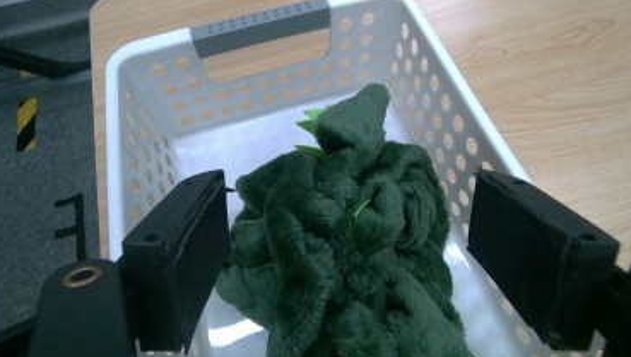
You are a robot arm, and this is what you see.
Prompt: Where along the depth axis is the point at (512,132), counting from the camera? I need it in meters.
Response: 0.255 m

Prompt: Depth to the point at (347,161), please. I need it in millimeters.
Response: 155 mm

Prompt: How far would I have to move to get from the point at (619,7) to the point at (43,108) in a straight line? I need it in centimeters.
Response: 126.8 cm

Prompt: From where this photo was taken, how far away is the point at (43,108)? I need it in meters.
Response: 1.042 m

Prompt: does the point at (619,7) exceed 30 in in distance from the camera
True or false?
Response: False

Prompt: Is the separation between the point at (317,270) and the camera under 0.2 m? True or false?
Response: True

